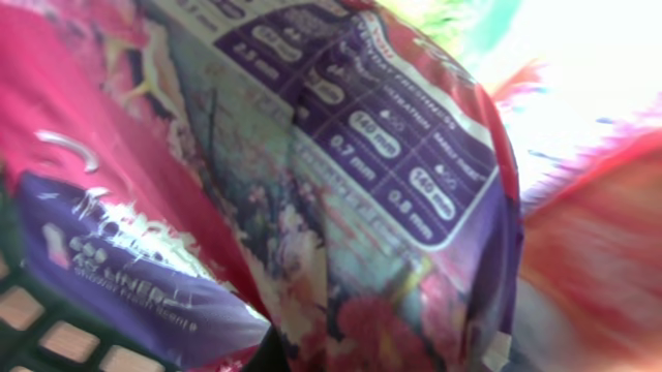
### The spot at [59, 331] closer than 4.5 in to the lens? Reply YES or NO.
NO.

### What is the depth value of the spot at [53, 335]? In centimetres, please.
Somewhere near 15.8 cm.

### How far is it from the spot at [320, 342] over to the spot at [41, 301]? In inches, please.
Around 6.6 in.

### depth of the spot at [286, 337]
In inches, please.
I'd say 2.6 in.

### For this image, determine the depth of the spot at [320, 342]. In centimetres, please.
It's about 6.6 cm away.

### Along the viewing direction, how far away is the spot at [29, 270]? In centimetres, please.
Roughly 15.6 cm from the viewpoint.

